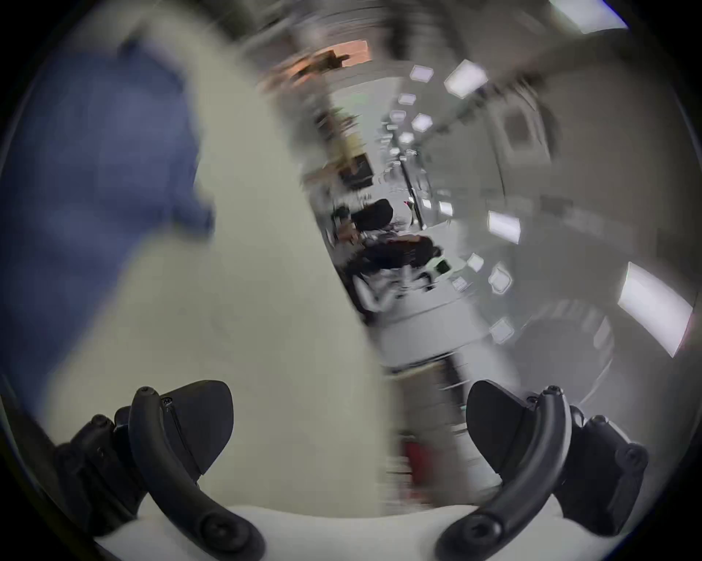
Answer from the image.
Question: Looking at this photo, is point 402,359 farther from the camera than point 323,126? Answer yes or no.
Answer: No

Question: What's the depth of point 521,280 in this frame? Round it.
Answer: Approximately 5.4 m

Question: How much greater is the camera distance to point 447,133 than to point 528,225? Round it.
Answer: Approximately 1.6 m

